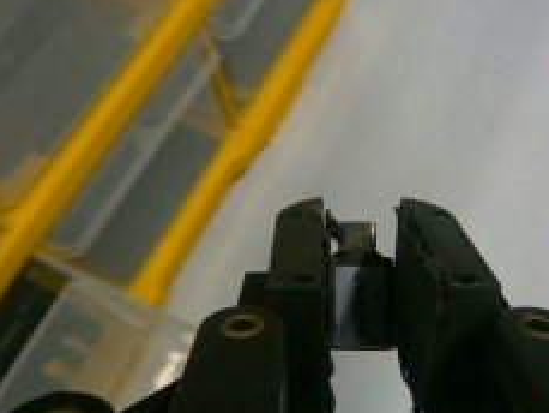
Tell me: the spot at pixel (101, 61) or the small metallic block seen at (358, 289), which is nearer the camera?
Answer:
Looking at the spot at pixel (101, 61) and the small metallic block seen at (358, 289), what sits nearer the lens is the small metallic block seen at (358, 289).
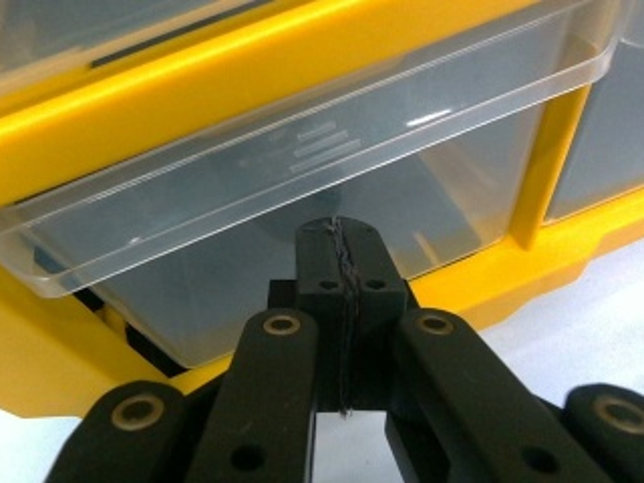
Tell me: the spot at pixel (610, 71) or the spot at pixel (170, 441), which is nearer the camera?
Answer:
Looking at the spot at pixel (610, 71) and the spot at pixel (170, 441), what sits nearer the lens is the spot at pixel (170, 441).
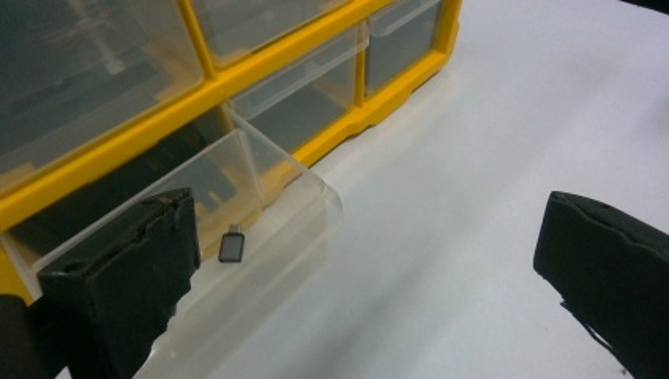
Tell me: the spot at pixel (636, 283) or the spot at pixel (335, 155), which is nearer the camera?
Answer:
Looking at the spot at pixel (636, 283) and the spot at pixel (335, 155), what sits nearer the lens is the spot at pixel (636, 283).
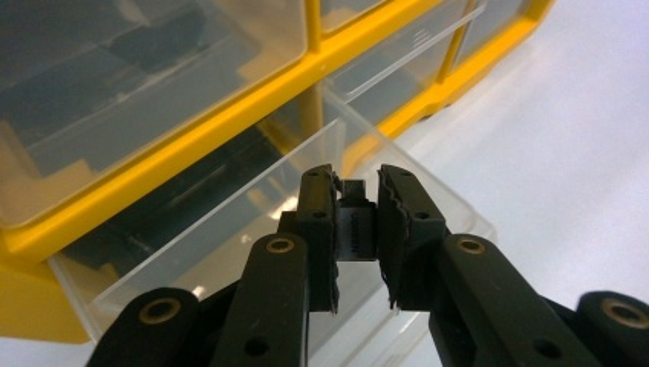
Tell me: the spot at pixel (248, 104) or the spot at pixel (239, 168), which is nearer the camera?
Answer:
Looking at the spot at pixel (248, 104) and the spot at pixel (239, 168), what sits nearer the lens is the spot at pixel (248, 104).
